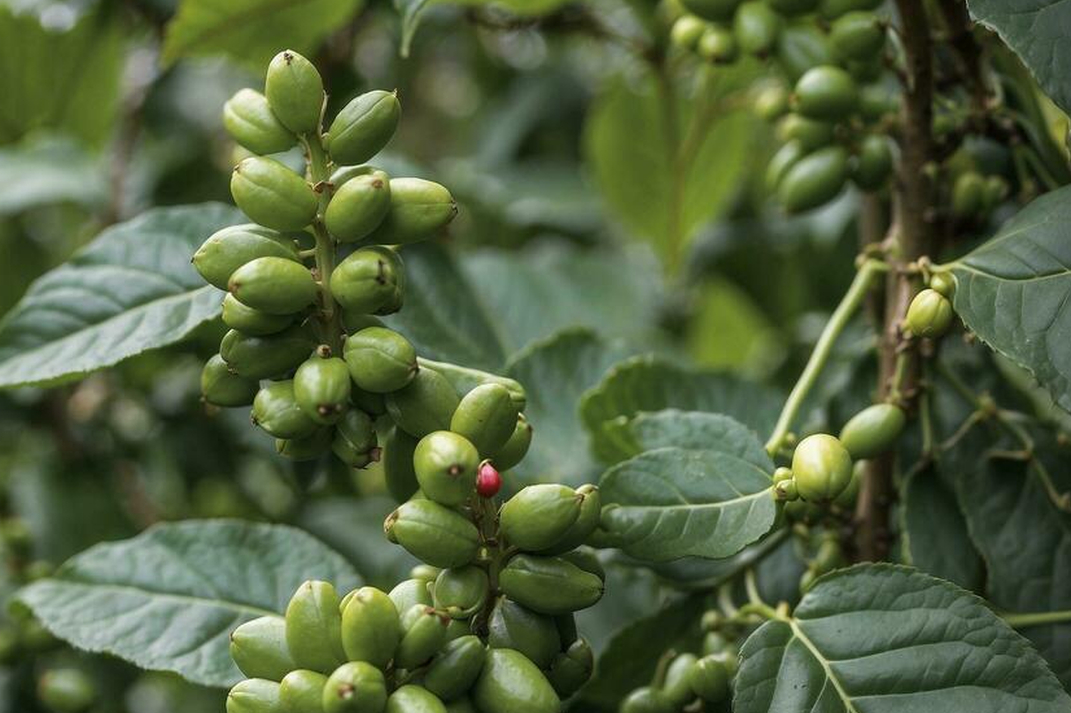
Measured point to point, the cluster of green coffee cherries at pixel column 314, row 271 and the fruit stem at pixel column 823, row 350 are 8.4 cm apart.
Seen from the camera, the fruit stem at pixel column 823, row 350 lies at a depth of 30.4 cm.
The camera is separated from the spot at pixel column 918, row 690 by 28.1 cm.
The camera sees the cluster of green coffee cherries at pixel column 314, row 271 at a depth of 28.5 cm.
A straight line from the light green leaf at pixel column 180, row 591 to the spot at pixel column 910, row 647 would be 12.2 cm long.
